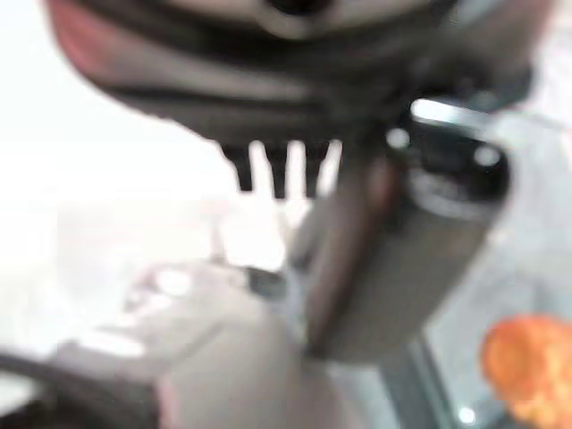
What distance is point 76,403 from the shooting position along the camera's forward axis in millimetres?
70

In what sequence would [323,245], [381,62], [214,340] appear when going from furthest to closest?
[214,340], [323,245], [381,62]

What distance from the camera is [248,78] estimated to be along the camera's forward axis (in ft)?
0.153

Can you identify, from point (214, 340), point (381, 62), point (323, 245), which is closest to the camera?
point (381, 62)

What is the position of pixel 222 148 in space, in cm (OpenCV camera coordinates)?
(-3.5, -3.5, 12.4)

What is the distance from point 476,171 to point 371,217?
20 millimetres

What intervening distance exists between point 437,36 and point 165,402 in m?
0.106

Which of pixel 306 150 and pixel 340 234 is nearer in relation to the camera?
pixel 340 234

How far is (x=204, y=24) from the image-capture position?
0.130 feet

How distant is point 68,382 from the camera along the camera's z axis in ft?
0.240

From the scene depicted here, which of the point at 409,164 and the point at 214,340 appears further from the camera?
the point at 214,340

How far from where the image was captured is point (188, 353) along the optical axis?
0.318 feet

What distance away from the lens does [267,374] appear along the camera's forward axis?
0.093 meters

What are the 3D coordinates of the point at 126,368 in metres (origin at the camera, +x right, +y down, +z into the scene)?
(-0.054, 0.045, 0.085)

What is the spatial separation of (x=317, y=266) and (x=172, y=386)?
58mm

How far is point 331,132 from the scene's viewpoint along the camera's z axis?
6.1 cm

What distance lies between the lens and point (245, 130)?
0.208ft

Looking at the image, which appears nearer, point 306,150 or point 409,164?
point 409,164

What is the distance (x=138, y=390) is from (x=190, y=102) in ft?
0.265

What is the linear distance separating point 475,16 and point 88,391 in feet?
0.387

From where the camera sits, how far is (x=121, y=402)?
2.87 inches

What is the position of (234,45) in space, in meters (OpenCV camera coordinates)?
(-0.010, -0.028, 0.042)

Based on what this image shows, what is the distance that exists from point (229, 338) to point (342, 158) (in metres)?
0.081
